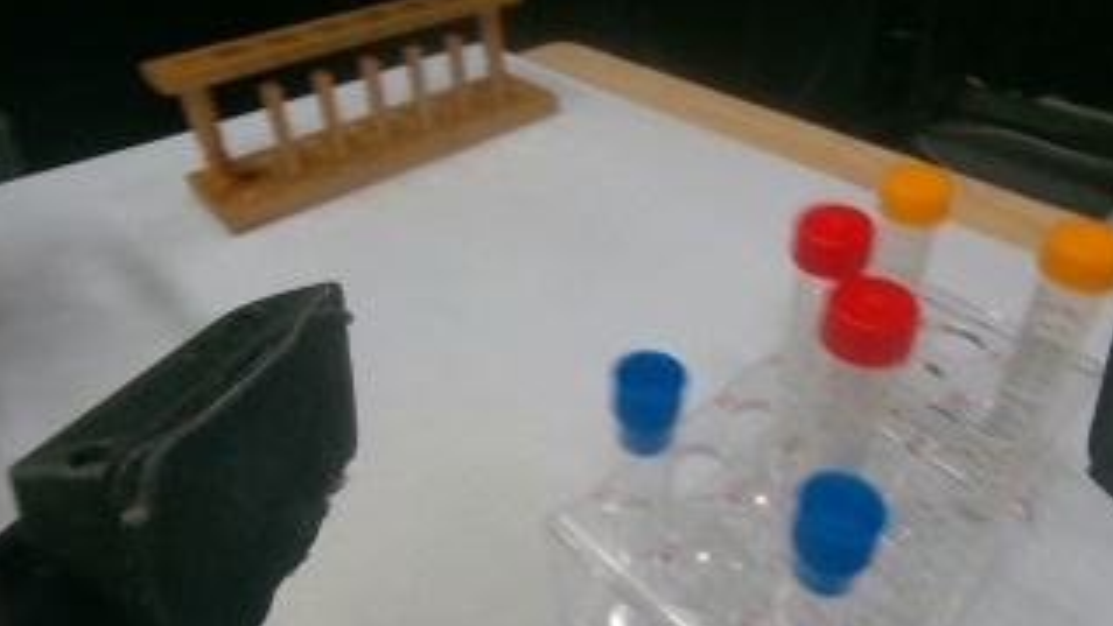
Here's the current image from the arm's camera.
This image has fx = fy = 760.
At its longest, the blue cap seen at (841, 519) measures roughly twenty-one millimetres.
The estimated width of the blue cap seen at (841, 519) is fourteen millimetres.
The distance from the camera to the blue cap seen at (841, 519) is one hundred thirty-three millimetres.
